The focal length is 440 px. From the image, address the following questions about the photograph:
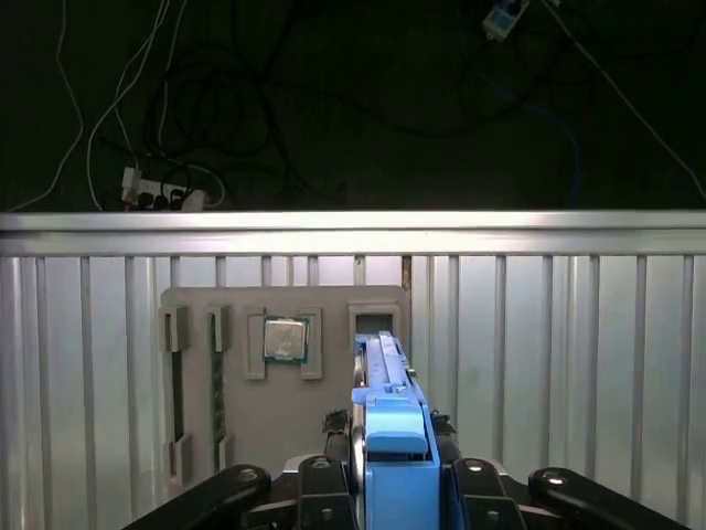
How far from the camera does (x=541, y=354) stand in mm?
370

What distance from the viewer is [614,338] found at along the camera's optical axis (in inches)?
14.51

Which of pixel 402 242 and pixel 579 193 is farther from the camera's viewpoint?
pixel 579 193

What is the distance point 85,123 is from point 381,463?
140.0cm

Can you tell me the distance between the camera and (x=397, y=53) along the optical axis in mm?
1162

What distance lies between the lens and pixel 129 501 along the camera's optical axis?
38.4cm

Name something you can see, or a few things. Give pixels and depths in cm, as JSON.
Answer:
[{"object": "disk", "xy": [388, 424], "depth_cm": 12.4}, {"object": "grey parts tray", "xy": [237, 424], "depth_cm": 36.9}]

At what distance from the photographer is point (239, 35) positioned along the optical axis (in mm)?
1172

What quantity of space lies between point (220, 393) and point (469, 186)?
3.215ft

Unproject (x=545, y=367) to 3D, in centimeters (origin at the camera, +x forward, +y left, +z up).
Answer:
(37.1, -16.4, -8.3)

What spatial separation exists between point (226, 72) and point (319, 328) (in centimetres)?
105.9

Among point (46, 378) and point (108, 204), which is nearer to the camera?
point (46, 378)

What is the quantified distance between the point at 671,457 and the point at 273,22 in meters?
1.25

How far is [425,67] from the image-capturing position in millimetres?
1163

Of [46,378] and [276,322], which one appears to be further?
[46,378]

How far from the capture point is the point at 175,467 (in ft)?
1.17

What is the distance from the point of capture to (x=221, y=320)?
34.5cm

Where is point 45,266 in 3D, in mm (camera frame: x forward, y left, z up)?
(374, 266, 3)
